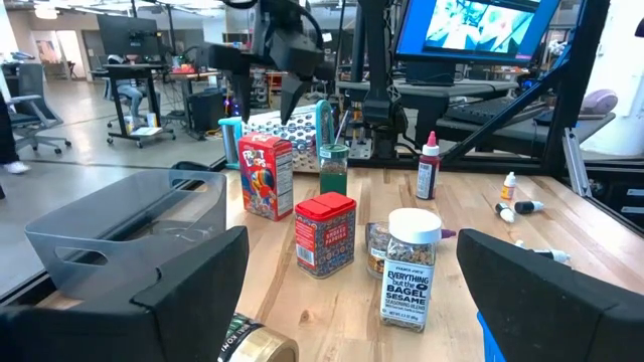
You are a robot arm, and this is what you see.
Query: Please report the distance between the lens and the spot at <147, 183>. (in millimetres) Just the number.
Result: 498
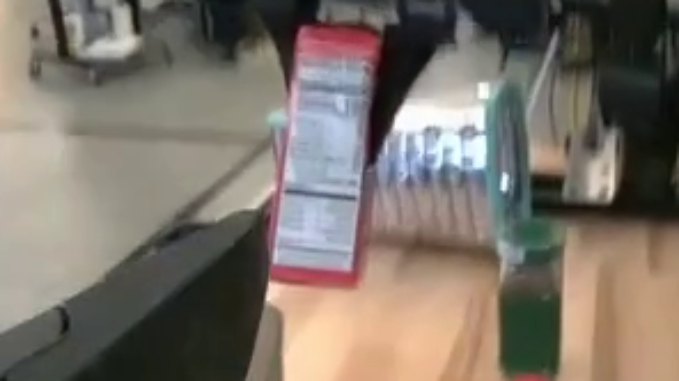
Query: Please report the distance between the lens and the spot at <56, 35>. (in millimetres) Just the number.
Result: 3773
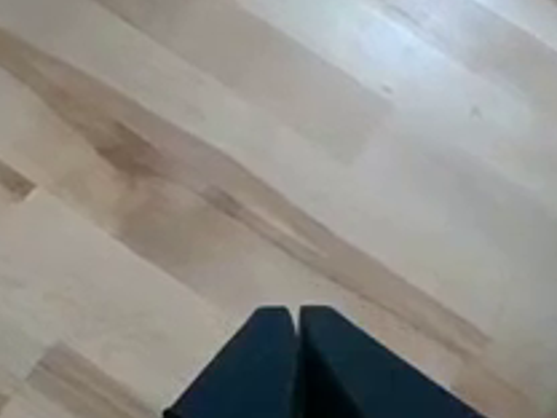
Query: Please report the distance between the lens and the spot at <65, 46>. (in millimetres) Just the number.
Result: 361
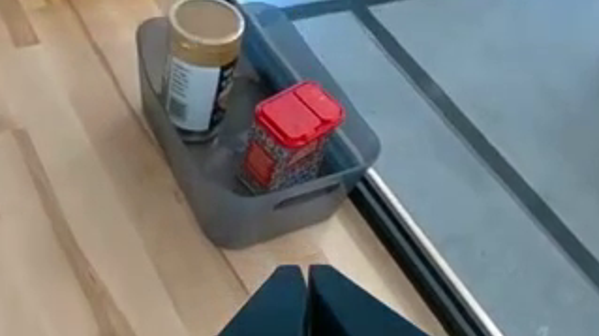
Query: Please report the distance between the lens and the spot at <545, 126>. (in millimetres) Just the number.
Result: 2107
